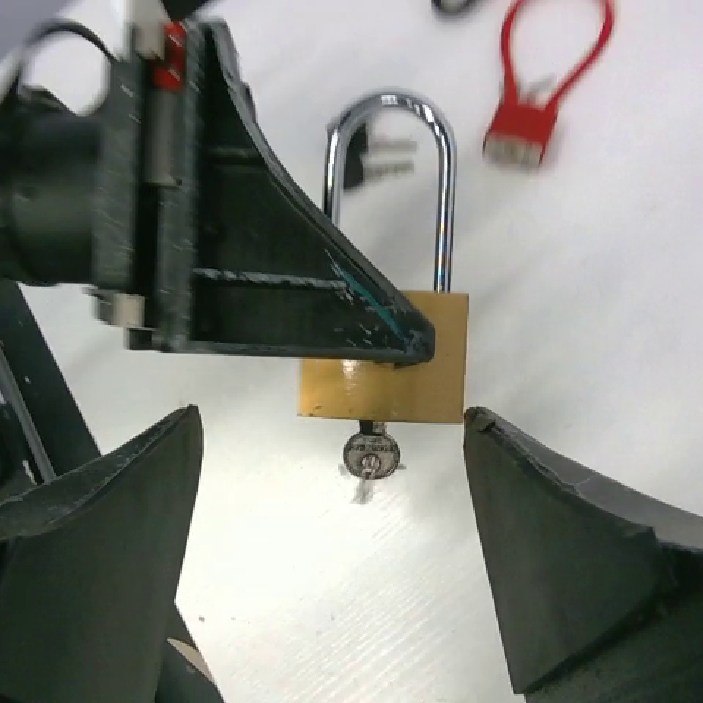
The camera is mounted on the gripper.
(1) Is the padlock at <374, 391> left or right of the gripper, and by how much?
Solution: right: 1.3 centimetres
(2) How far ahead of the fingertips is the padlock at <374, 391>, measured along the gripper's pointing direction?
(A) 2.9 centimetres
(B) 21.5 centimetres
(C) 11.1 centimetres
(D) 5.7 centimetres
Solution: A
